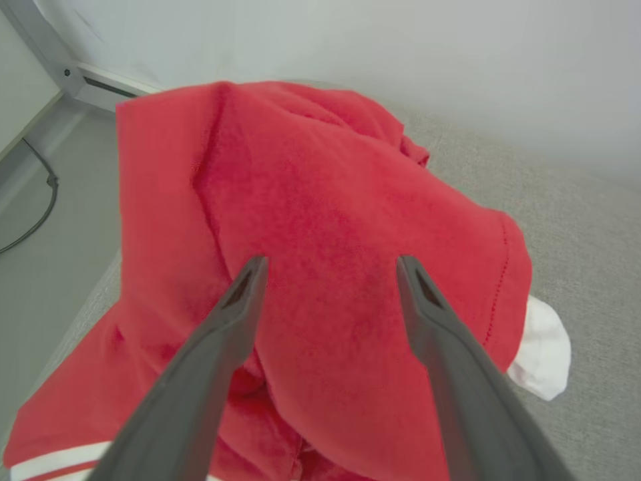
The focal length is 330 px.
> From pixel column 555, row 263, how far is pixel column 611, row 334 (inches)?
around 1.8 inches
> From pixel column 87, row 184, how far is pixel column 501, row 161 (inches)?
around 25.6 inches
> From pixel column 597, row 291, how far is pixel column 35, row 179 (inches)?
around 31.1 inches
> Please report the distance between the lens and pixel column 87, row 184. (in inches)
around 22.8 inches
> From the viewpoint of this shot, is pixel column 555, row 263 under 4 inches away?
no
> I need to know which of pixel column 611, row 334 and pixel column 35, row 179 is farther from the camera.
pixel column 35, row 179
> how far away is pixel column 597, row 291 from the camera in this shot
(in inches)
around 6.9 inches
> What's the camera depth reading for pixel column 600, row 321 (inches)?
around 6.6 inches
